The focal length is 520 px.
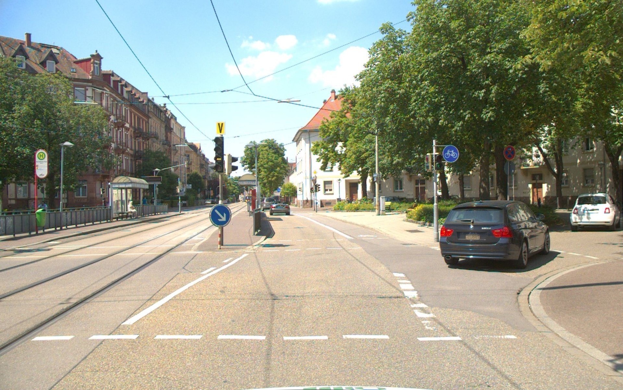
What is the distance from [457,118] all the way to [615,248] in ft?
29.8

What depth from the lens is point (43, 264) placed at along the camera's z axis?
12.9 meters

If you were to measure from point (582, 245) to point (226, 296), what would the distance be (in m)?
11.8

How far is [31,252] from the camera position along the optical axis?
16.5 metres

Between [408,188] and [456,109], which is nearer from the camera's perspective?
[456,109]

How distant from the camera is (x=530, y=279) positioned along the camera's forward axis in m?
10.1

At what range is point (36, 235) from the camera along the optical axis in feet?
73.7

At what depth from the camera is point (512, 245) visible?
10521mm

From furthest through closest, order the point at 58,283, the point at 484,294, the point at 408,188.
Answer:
the point at 408,188
the point at 58,283
the point at 484,294

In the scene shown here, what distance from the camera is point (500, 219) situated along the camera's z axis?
1065cm

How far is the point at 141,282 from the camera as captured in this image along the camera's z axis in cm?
962

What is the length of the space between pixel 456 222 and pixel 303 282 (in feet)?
11.9

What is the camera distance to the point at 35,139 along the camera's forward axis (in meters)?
41.3

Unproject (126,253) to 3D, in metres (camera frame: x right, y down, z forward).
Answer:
(-5.59, 1.71, 15.39)

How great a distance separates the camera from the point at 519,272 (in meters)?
10.8

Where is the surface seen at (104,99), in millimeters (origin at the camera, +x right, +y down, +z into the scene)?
(-27617, -11394, 68238)

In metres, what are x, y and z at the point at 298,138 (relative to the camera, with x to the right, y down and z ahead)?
(-2.75, -7.68, 79.31)

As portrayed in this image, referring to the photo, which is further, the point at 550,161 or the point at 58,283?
the point at 550,161

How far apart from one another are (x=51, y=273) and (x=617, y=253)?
45.5ft

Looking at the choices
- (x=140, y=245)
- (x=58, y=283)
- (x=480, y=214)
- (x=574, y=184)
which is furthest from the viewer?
(x=574, y=184)

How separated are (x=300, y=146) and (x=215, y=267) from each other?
6372 cm

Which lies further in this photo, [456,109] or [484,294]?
[456,109]

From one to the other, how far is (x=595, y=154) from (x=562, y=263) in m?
41.4
